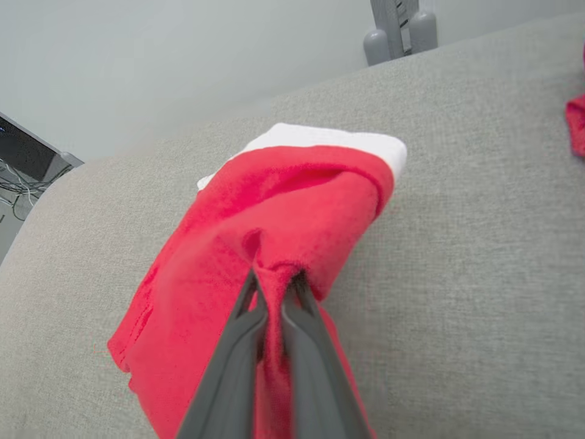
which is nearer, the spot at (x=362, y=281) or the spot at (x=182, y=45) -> the spot at (x=362, y=281)
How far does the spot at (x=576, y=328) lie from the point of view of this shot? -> 5.2 inches
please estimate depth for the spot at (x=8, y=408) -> 10.2 inches
